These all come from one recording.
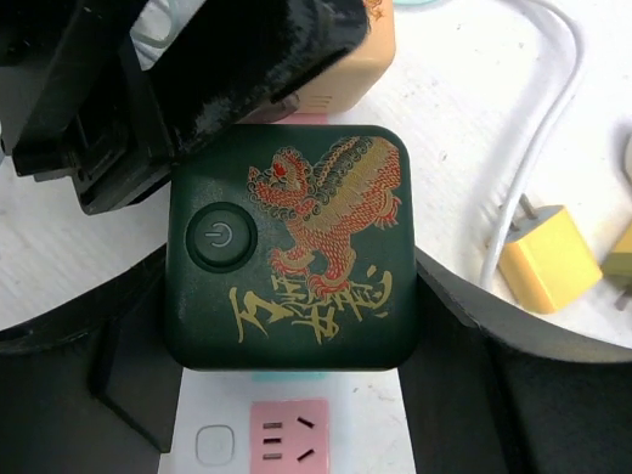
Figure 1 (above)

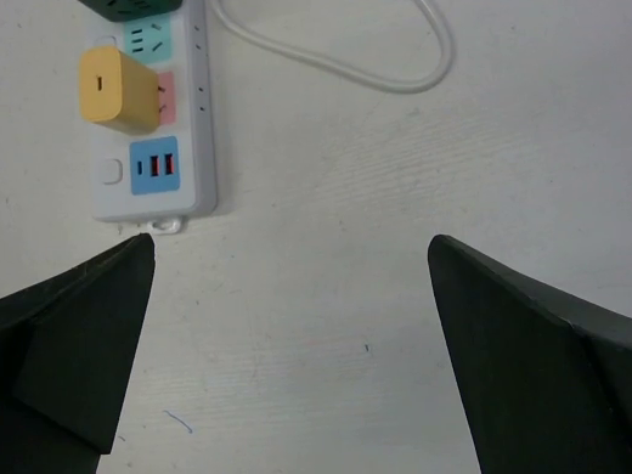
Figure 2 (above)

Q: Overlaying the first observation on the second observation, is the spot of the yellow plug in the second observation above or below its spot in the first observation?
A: above
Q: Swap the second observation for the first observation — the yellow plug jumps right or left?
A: right
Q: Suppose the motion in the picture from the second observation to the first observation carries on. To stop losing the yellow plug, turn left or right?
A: right
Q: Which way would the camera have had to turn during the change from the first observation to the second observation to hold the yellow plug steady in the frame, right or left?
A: left
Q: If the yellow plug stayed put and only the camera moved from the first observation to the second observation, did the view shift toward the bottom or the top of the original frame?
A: the bottom
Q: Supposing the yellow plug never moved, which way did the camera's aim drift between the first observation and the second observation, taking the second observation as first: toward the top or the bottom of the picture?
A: the top
